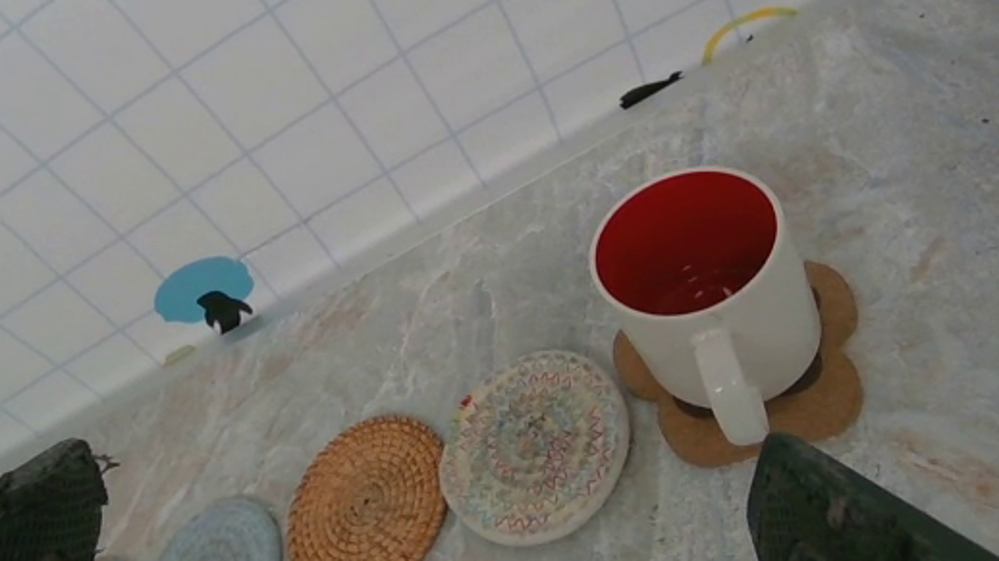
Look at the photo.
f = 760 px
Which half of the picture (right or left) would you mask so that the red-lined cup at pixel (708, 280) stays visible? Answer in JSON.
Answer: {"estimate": "left"}
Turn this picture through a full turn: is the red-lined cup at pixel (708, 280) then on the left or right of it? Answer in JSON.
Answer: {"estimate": "right"}
